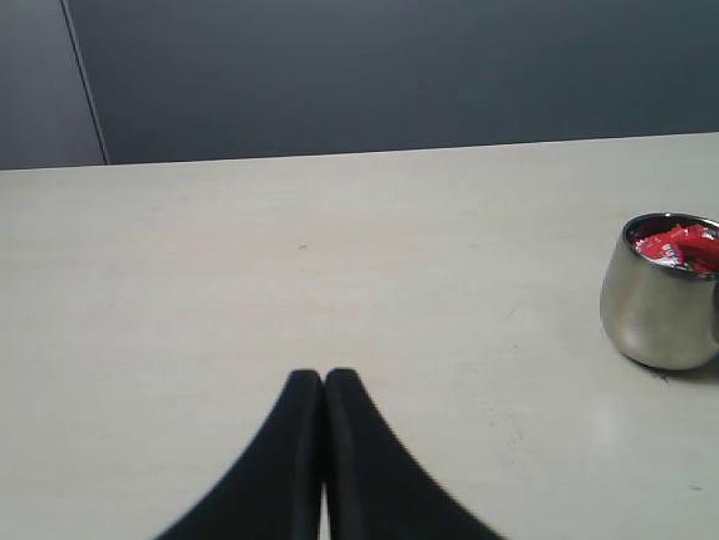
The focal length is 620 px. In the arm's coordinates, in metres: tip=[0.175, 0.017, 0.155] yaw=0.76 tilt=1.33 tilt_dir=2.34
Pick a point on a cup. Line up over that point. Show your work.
Cup: at (656, 308)
Spot straight below the gripper: below the picture
Gap right in the picture: about 0.196 m
Gap up in the picture: about 0.208 m
Picture right, in the arm's axes = (cos(yaw), sin(yaw)) = (cos(0.76), sin(0.76)) = (0.725, 0.689)
Picture up, in the arm's axes = (-sin(yaw), cos(yaw)) = (-0.689, 0.725)
Move = gap right * picture right + gap up * picture up = 0.196 * (0.725, 0.689) + 0.208 * (-0.689, 0.725) = (-0.001, 0.286) m
New position = tip + move = (0.175, 0.017) + (-0.001, 0.286) = (0.174, 0.303) m
Distance to move = sqrt((-0.001)^2 + 0.286^2) = 0.286 m
Lined up before moving (within 0.02 m)? 0.286 >= 0.02, so no
